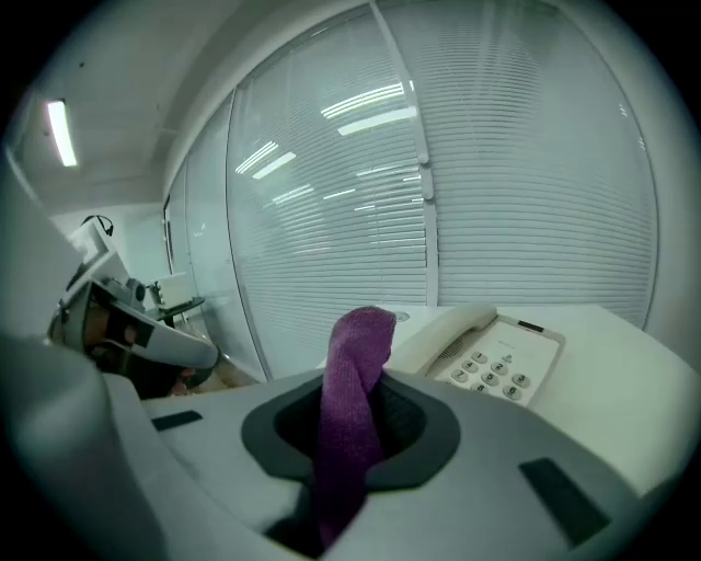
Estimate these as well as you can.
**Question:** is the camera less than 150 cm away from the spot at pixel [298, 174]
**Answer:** Yes

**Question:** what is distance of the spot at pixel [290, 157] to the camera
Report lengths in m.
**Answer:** Approximately 0.596 m.

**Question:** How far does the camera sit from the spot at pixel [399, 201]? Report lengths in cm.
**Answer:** Close to 47.8 cm.

